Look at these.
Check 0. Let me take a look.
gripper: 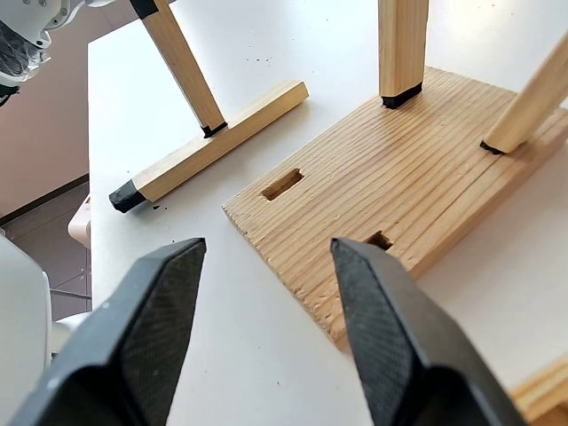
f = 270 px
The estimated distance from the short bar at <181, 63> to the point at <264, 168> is 110 millimetres.
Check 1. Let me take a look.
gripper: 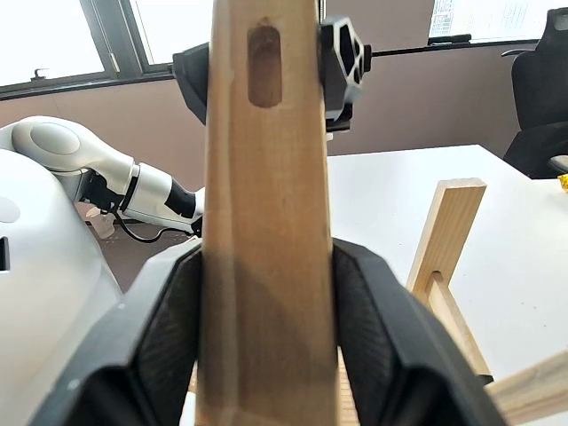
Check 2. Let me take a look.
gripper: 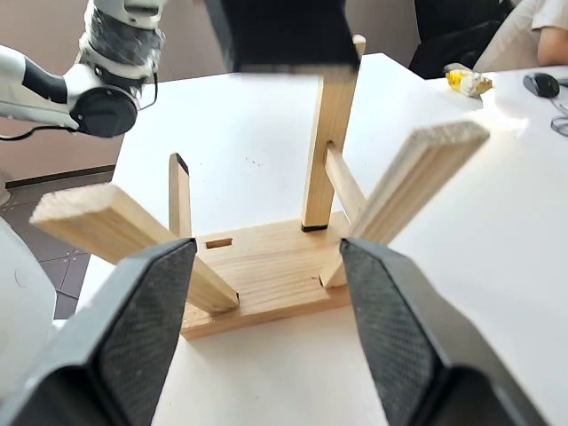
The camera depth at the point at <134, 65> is 310 millimetres.
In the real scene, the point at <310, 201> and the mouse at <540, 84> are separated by 694 millimetres, point to point.
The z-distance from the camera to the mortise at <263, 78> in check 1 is 94 millimetres.
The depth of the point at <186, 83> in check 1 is 132 millimetres.
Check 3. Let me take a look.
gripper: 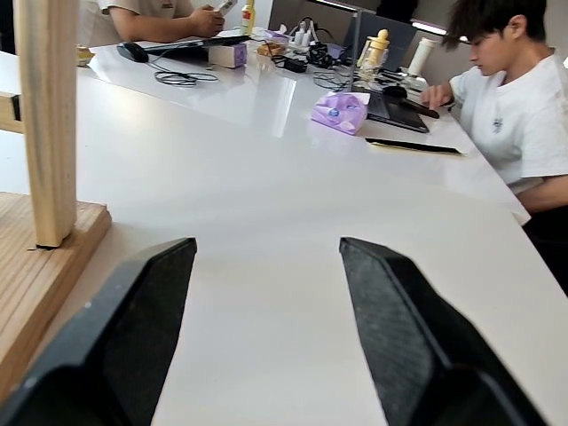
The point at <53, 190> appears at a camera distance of 190 millimetres.
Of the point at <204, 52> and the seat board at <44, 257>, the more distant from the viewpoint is the point at <204, 52>.
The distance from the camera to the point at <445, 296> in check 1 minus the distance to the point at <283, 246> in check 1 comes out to 172 millimetres.
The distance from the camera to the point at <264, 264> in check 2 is 334 millimetres.
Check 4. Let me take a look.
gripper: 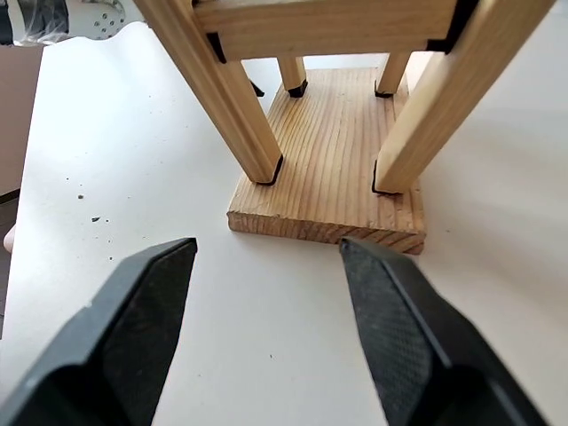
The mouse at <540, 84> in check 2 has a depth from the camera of 603 millimetres.
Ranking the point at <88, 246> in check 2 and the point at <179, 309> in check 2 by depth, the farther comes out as the point at <88, 246> in check 2.
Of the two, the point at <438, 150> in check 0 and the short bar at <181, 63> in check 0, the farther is the short bar at <181, 63> in check 0.
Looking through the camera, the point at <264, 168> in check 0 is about 256 millimetres away.
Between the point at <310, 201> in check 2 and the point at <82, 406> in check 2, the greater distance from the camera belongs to the point at <310, 201> in check 2.
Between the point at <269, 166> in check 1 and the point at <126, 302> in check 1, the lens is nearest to the point at <126, 302> in check 1.
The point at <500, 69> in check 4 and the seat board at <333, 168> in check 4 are 113 millimetres apart.
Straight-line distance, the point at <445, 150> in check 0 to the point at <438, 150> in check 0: 4 millimetres.
